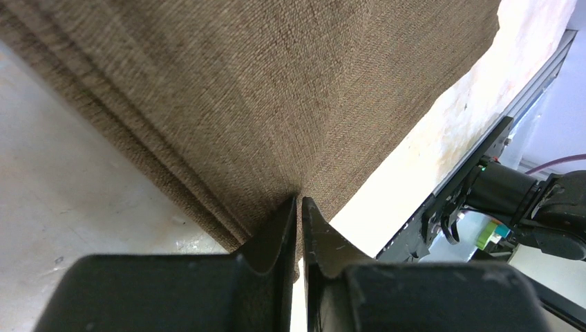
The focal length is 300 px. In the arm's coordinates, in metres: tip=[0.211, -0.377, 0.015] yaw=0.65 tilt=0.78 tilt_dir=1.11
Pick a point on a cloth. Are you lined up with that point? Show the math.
Cloth: pixel (257, 97)
Spot straight below the gripper: (294, 202)
Error right in the image ≈ -0.016 m
Error up in the image ≈ 0.057 m
Image right, in the arm's axes = (cos(yaw), sin(yaw)) = (cos(0.65), sin(0.65)) = (0.796, 0.605)
Image up, in the arm's axes = (-sin(yaw), cos(yaw)) = (-0.605, 0.796)
Move = error right × image right + error up × image up = -0.016 × (0.796, 0.605) + 0.057 × (-0.605, 0.796) = (-0.047, 0.036) m
New position = tip + move = (0.211, -0.377) + (-0.047, 0.036) = (0.164, -0.341) m
Length of the move = √((-0.047)² + 0.036²) = 0.059 m
Lined up (within 0.02 m)? 0.059 ≥ 0.02, so no
